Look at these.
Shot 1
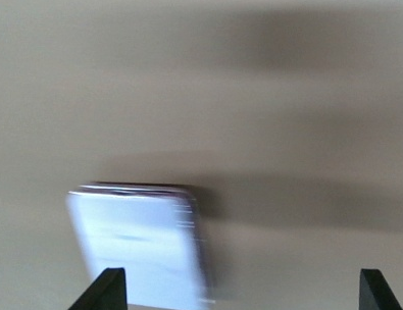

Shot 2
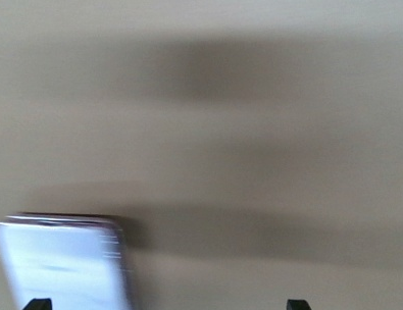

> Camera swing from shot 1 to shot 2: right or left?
Right
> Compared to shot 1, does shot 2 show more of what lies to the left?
No
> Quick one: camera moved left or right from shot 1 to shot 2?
Right
